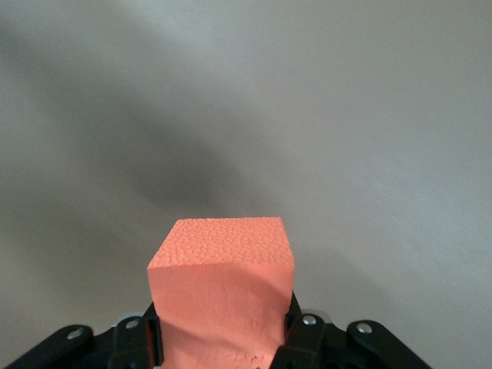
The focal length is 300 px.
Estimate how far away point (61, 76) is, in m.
0.325
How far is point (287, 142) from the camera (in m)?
0.294
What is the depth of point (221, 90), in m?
0.297
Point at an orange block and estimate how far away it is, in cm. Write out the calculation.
Position in the image: (221, 273)
Edge pixels: (151, 293), (290, 293)
Size in pixels = 290 − 151 = 139 px
Real size ≈ 5.9 cm
Depth = focal length × real size / size in pixels = 300 × 5.9 / 139 = 12.7 cm
